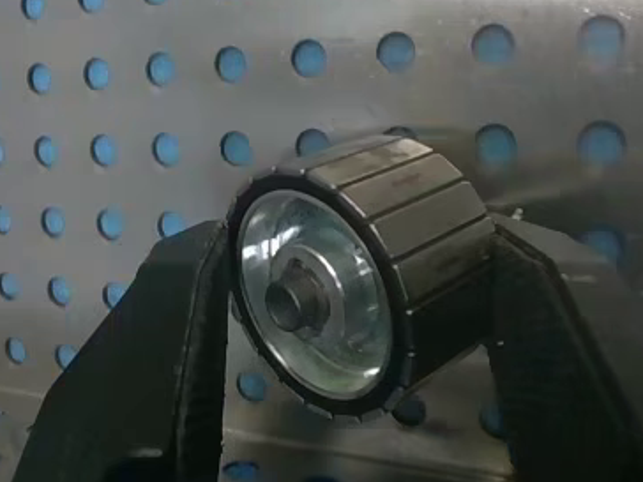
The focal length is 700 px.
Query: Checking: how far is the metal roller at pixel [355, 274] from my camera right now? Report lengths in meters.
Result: 0.097 m
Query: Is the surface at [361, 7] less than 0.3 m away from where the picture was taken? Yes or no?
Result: yes
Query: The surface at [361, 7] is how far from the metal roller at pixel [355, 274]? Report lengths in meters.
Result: 0.043 m
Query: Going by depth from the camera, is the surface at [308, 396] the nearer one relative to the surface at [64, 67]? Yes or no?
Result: yes
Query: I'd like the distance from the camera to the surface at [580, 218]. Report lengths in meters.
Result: 0.102 m
